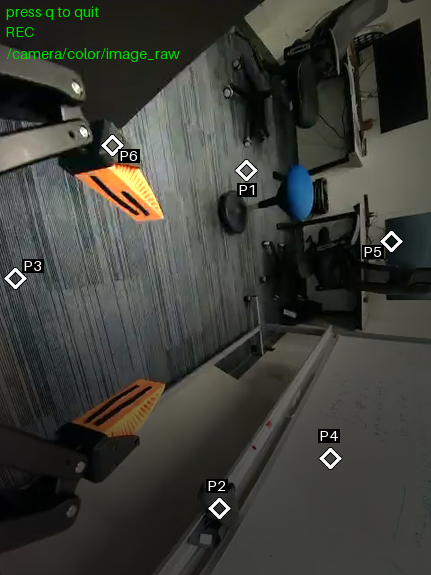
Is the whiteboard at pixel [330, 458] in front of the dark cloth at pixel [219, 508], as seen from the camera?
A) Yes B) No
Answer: B) No
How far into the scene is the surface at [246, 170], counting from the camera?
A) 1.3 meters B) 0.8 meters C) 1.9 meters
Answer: C) 1.9 meters
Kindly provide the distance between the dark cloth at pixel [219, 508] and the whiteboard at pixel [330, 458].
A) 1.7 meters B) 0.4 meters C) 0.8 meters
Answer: B) 0.4 meters
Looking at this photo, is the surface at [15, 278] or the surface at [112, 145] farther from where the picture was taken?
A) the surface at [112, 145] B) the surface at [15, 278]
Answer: B) the surface at [15, 278]
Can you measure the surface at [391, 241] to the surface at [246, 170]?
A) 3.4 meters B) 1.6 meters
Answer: B) 1.6 meters
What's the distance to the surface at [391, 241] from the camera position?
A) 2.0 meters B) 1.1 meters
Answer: A) 2.0 meters
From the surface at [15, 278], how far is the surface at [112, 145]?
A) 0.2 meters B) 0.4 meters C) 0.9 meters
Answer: C) 0.9 meters
